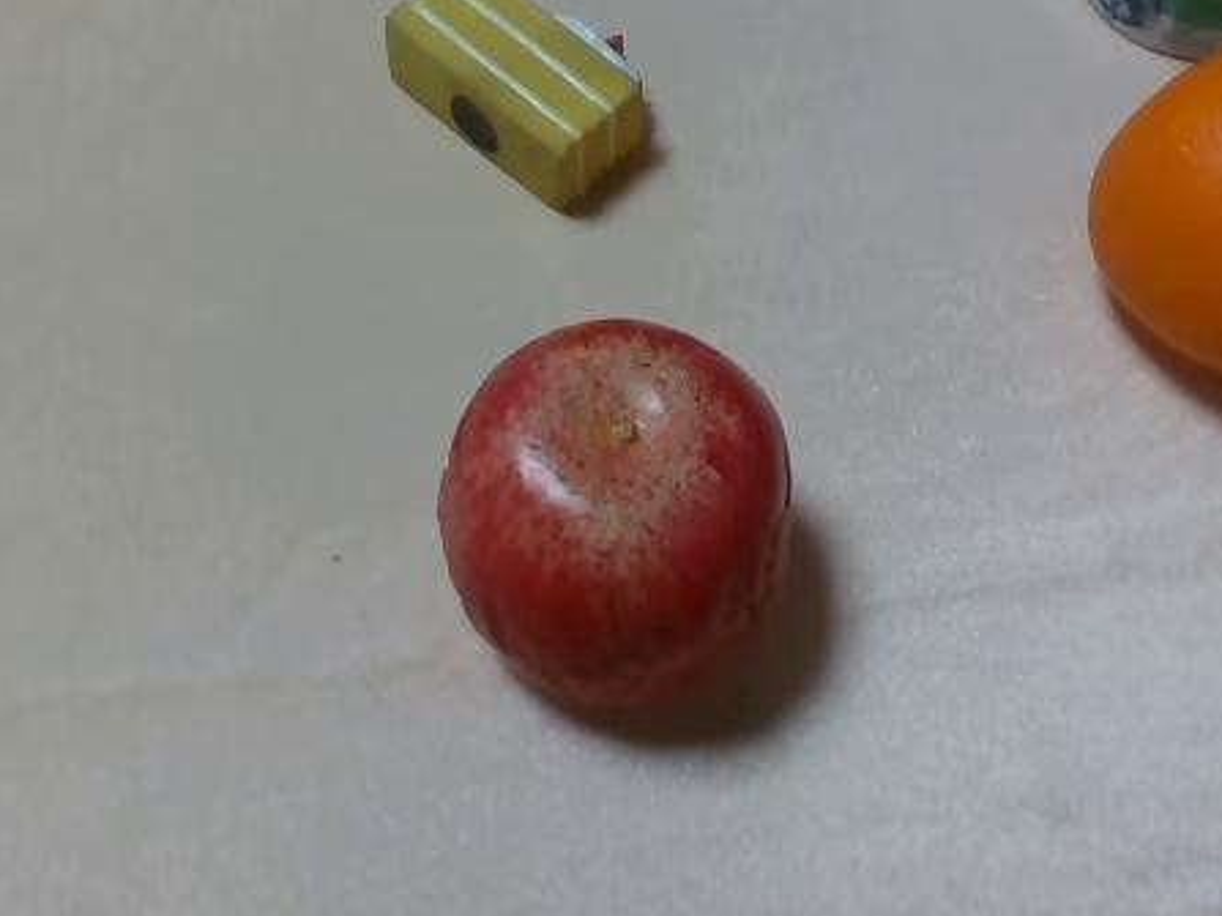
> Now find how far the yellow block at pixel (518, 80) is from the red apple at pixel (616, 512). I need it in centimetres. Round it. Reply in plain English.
The real-world distance between the red apple and the yellow block is approximately 14 cm.
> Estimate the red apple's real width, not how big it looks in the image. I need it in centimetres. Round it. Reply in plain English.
A grasp on the red apple requires a jaw opening of about 7 cm.
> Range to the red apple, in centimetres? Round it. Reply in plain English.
Measured from the camera, the red apple is 31 cm away.
